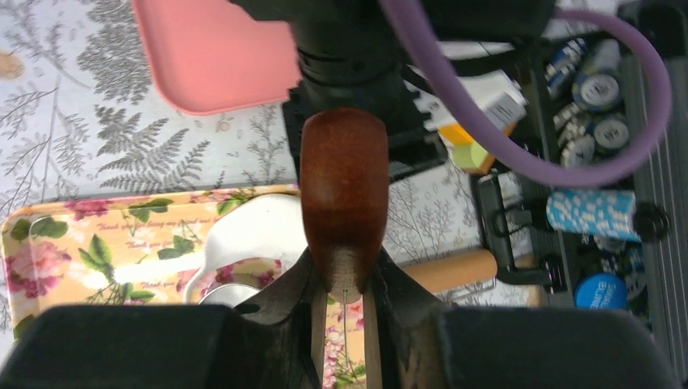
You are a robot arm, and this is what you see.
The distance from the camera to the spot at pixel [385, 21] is 15.8 centimetres.
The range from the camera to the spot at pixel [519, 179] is 36.8 centimetres.
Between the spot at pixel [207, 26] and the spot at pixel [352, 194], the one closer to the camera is the spot at pixel [352, 194].
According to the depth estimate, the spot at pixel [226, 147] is 30.7 centimetres from the camera.
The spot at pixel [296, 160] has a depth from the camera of 23.2 centimetres.
